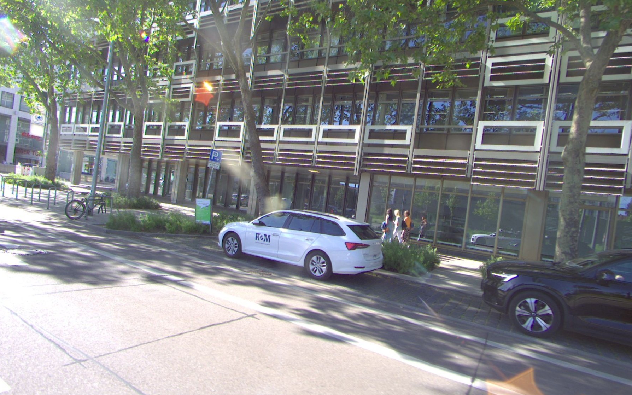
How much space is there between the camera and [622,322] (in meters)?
5.17

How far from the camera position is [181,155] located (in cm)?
2361

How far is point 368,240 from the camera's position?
771 cm

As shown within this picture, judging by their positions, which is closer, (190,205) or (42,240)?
(42,240)

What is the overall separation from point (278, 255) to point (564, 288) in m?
5.66

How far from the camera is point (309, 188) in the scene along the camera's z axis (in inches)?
1076

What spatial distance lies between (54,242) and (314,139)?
40.9 feet

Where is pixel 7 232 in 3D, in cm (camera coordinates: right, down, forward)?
(-732, 81, 824)

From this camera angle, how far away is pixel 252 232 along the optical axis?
889cm

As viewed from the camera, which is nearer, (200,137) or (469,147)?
(469,147)

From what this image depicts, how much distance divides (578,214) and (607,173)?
6.40m

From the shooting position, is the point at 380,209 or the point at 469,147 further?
the point at 380,209

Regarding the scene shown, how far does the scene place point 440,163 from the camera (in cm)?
1596

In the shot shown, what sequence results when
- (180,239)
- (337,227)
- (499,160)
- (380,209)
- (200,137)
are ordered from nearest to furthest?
(337,227)
(180,239)
(499,160)
(380,209)
(200,137)

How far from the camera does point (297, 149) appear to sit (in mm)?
18709

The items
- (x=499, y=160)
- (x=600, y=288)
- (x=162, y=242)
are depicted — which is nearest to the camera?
(x=600, y=288)

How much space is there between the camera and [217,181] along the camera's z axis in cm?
2740

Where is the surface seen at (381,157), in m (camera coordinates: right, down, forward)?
(3.06, -1.81, 16.39)

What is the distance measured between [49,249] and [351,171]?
1349 cm

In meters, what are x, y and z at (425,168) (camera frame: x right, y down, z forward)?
(5.10, -1.29, 16.30)

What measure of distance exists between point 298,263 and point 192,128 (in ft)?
64.8

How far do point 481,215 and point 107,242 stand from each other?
20892mm

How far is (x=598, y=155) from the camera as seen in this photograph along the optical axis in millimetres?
12338
